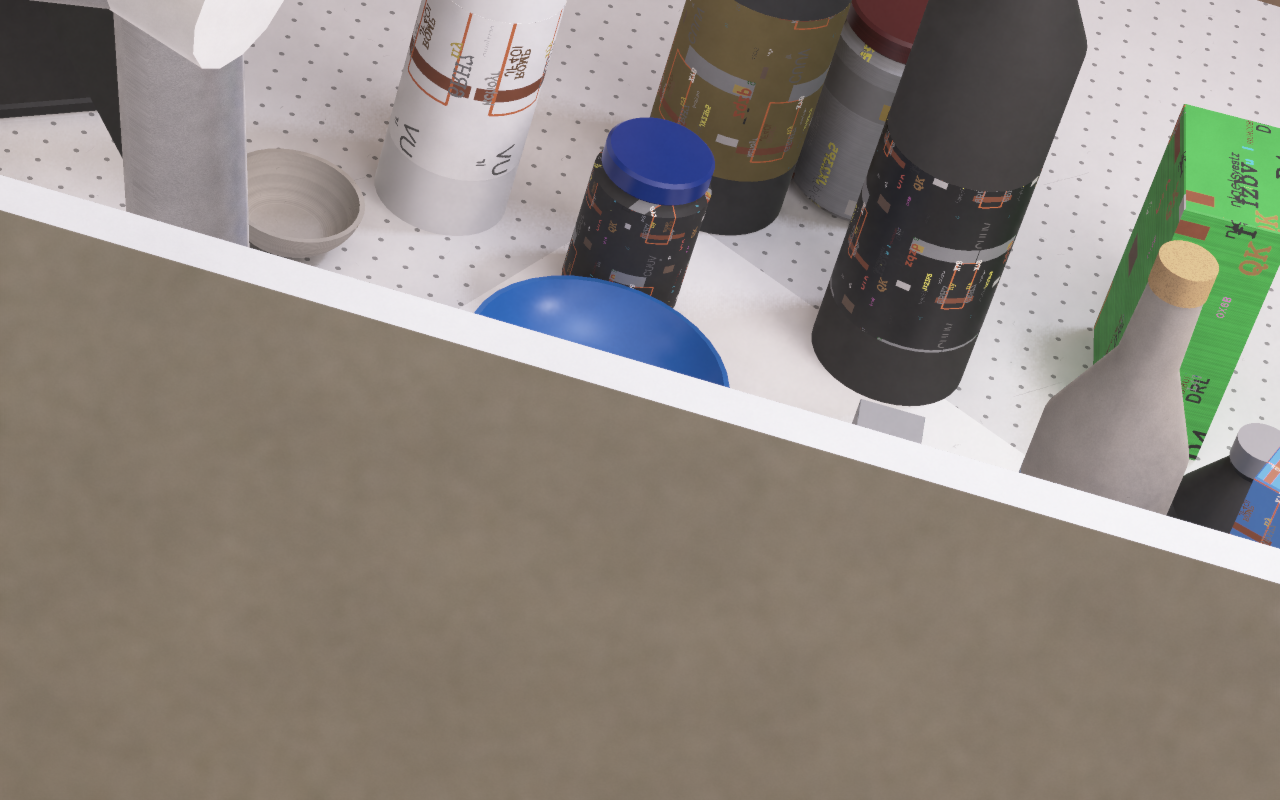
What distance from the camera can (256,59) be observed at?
8.782 ft

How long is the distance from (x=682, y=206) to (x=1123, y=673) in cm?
77.9

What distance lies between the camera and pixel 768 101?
8.522ft

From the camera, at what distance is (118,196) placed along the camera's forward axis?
100.55 inches

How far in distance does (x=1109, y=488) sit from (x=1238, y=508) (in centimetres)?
12.3

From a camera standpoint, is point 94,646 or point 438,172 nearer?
point 94,646

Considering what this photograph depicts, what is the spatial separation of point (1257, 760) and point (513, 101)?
0.852 m

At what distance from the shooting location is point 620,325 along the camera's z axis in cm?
255.0

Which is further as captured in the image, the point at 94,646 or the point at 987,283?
the point at 987,283

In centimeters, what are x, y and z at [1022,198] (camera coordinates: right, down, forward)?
(20.5, -10.8, 250.7)

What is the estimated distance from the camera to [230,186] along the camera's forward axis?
215.1cm

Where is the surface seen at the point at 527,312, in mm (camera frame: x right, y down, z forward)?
(-61, -47, 2534)

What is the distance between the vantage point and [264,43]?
8.825 feet

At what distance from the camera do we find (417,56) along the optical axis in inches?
100.19

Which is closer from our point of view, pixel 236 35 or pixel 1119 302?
pixel 236 35

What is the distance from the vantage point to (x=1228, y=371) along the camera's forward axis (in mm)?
2568

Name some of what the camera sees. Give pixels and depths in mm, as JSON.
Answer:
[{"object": "bowl", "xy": [300, 203], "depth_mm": 2579}, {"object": "jar", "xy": [643, 208], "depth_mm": 2520}]

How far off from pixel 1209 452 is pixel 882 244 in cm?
23.9
